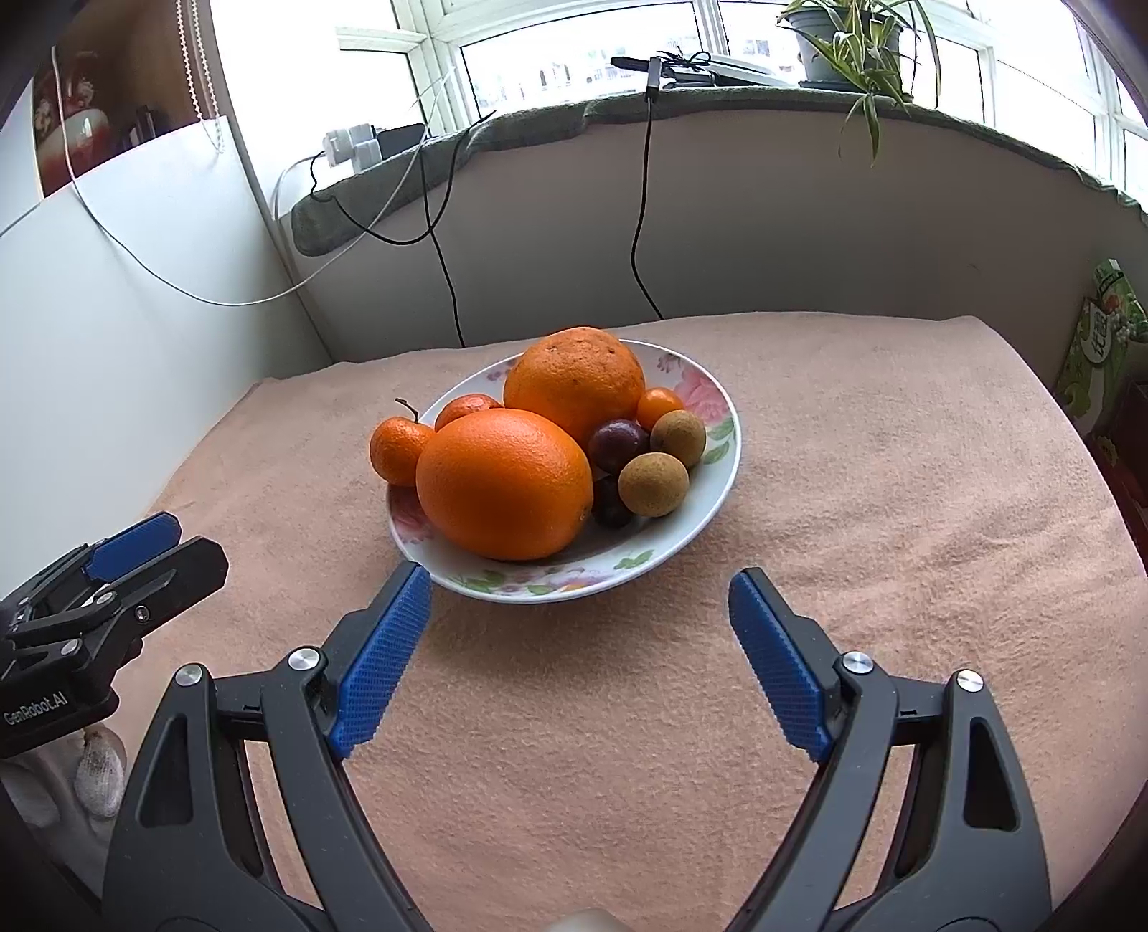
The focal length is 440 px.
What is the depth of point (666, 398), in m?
0.206
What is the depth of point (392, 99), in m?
0.736
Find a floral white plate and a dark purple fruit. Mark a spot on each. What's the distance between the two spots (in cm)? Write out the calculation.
Floral white plate: at (600, 561), depth ≈ 16.9 cm
Dark purple fruit: at (611, 512), depth ≈ 18.9 cm
Gap across the image ≈ 1.8 cm
Depth gap = 18.9 - 16.9 = 2.0 cm
Straight-line distance = √(gap across the image² + depth gap²) = √(1.8² + 2.0²) = 2.7 cm
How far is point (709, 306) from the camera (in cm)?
44.8
